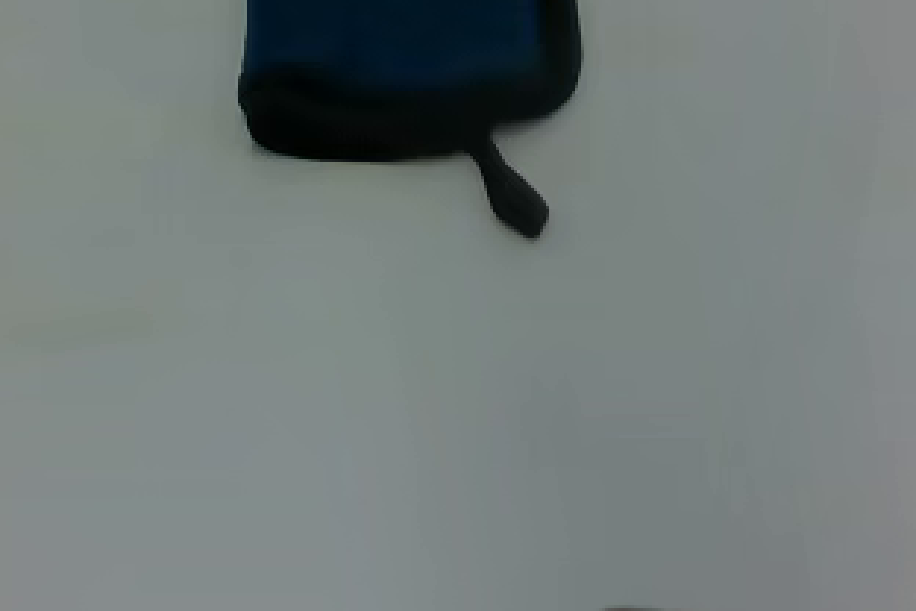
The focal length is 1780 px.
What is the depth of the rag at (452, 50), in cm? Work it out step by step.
Real span ≈ 10.9 cm
Edges: (244, 39), (578, 57)
Apparent span = √((578 − 244)² + (57 − 39)²) = 334 px
Depth = focal length × real span / apparent span = 1780 × 10.9 / 334 = 58.1 cm
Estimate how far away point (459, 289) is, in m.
0.55
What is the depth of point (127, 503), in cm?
51.3
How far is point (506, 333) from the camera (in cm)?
53.7
